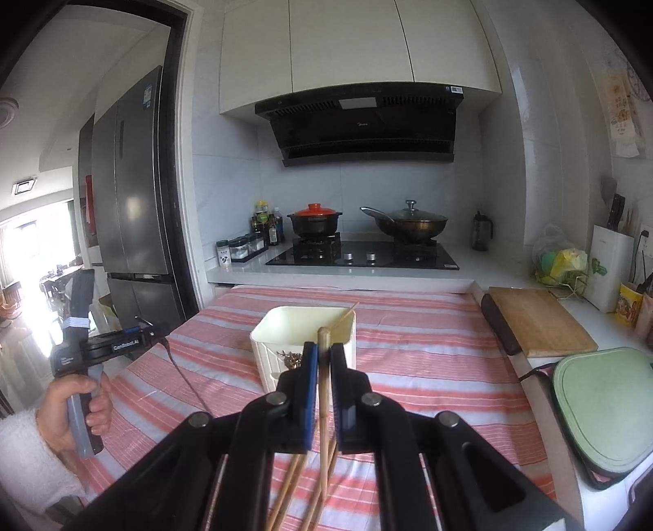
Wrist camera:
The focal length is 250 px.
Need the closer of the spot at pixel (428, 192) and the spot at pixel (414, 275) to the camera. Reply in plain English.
The spot at pixel (414, 275) is closer to the camera.

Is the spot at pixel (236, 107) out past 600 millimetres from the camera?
Yes.

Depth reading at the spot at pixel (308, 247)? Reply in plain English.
Estimated at 1086 millimetres.

